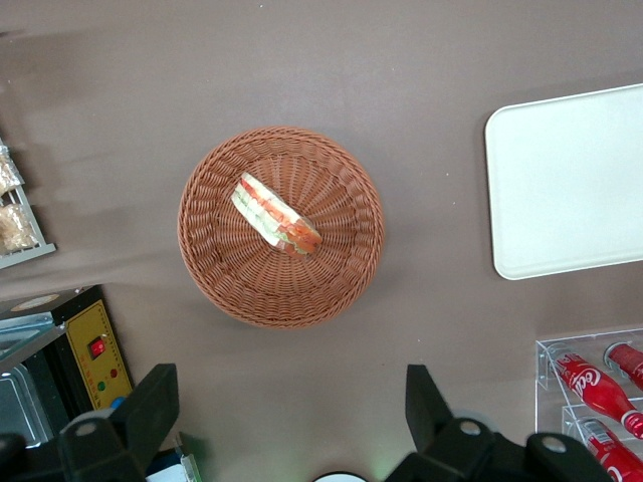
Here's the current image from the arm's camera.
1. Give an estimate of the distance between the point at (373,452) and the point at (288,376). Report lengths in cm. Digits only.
21.4
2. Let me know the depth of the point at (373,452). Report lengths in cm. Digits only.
69.9
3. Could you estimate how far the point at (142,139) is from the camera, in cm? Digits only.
57.4
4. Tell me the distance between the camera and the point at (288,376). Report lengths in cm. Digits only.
66.4
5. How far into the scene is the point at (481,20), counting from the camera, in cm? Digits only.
53.5
